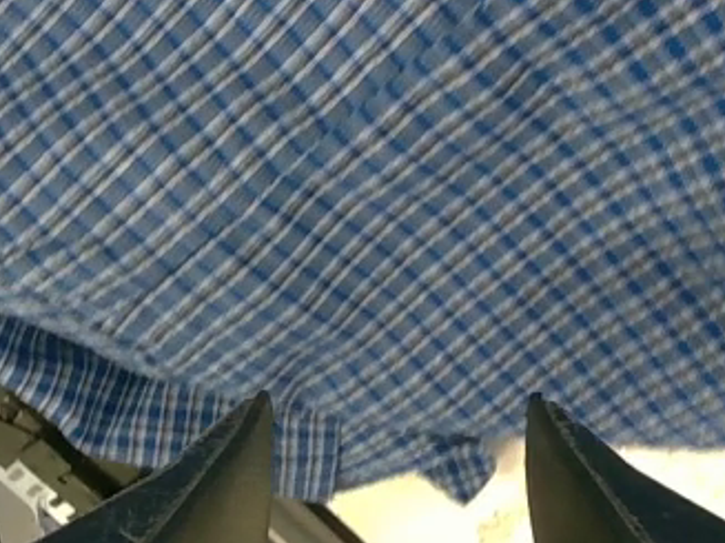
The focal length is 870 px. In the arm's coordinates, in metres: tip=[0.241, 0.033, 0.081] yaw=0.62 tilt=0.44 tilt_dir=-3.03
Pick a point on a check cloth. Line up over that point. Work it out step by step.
Check cloth: at (480, 60)
Where the gripper would land: (499, 246)
Error right in the picture ≈ -0.006 m
Error up in the picture ≈ 0.043 m
Picture right, in the arm's axes = (cos(yaw), sin(yaw)) = (cos(0.62), sin(0.62)) = (0.814, 0.581)
Picture up, in the arm's axes = (-sin(yaw), cos(yaw)) = (-0.581, 0.814)
Move = error right × picture right + error up × picture up = -0.006 × (0.814, 0.581) + 0.043 × (-0.581, 0.814) = (-0.030, 0.032) m
Target = tip + move = (0.241, 0.033) + (-0.030, 0.032) = (0.211, 0.065) m
Length of the move = √((-0.030)² + 0.032²) = 0.044 m
Lined up to begin with (within 0.02 m)? 0.044 ≥ 0.02, so no
